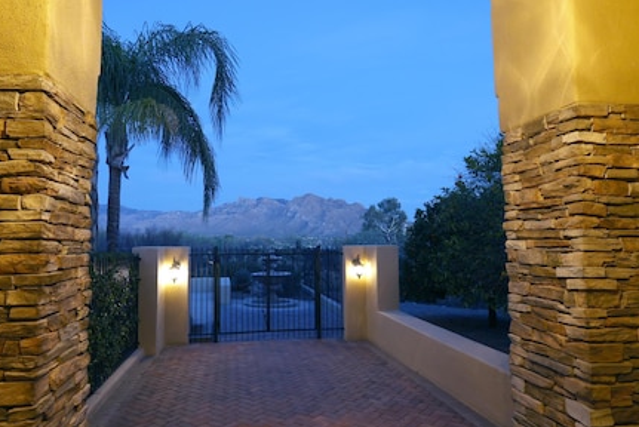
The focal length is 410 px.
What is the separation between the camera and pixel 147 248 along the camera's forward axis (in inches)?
271

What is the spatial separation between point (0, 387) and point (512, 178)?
3.39 m

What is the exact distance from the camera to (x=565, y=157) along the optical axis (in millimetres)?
2633

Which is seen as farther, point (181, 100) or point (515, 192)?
point (181, 100)

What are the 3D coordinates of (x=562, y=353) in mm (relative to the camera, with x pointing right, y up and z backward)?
(1515, -883, -2636)

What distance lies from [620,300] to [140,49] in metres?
8.51

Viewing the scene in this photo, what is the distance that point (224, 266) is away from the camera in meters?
12.2

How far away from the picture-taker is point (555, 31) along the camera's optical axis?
2.77 m

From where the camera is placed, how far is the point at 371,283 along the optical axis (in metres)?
7.67

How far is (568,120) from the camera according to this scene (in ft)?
8.66

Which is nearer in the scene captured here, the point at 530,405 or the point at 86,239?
the point at 86,239

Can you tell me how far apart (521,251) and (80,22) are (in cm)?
328

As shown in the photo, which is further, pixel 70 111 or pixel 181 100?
pixel 181 100

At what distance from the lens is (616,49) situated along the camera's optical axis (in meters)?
2.70

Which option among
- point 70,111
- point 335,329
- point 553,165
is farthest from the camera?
point 335,329

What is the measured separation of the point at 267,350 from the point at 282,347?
12.2 inches

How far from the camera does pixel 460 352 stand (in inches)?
185

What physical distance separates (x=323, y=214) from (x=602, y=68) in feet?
161

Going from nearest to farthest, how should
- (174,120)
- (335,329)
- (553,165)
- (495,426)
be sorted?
(553,165) → (495,426) → (174,120) → (335,329)

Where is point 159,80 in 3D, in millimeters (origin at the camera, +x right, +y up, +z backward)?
(-3219, 2638, -8029)

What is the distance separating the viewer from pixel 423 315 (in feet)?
29.7

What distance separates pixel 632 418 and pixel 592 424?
10.6 inches

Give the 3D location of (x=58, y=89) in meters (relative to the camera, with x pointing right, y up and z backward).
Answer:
(-1.37, 0.65, -2.08)
